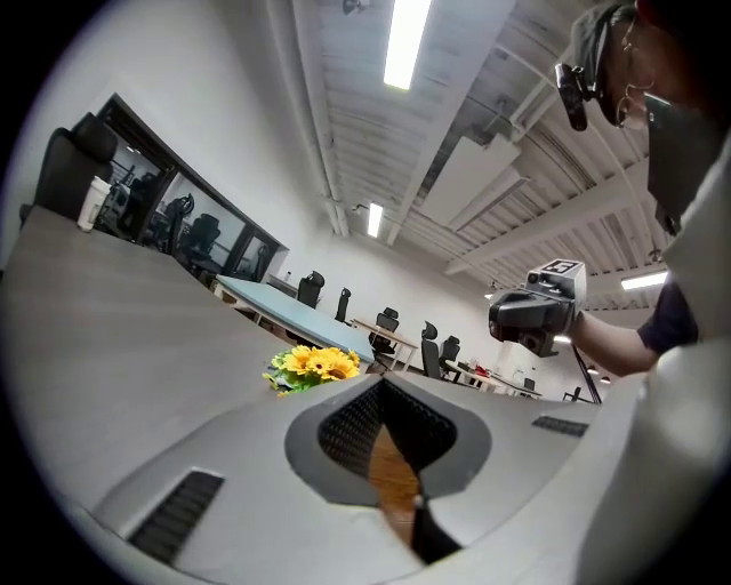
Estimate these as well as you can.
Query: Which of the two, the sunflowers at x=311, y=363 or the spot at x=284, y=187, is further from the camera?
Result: spot at x=284, y=187
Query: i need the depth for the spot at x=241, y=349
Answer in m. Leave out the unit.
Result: 0.4
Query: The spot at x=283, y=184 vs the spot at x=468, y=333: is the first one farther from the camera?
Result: no
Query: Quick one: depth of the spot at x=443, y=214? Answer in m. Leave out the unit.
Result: 2.2
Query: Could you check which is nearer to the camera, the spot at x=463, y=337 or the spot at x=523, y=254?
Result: spot at x=523, y=254
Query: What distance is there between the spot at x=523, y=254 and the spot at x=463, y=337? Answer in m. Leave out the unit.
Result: 2.5
